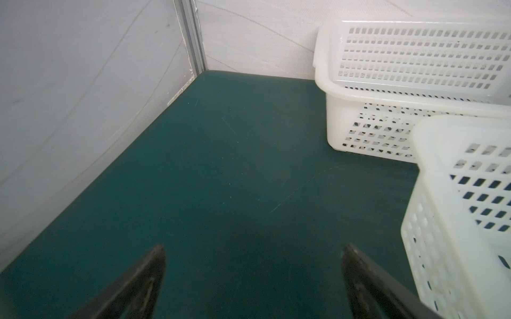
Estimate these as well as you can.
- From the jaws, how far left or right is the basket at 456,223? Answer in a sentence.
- The side offset from the fingertips to the basket at 456,223 works out to 0.115 meters right.
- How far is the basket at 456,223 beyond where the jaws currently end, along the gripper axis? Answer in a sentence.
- The axial distance from the jaws to the basket at 456,223 is 0.010 meters.
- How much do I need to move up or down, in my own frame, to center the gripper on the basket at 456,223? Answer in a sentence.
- Measured in the wrist cam image, the basket at 456,223's vertical distance from the end effector's aim line is 0.010 meters up.
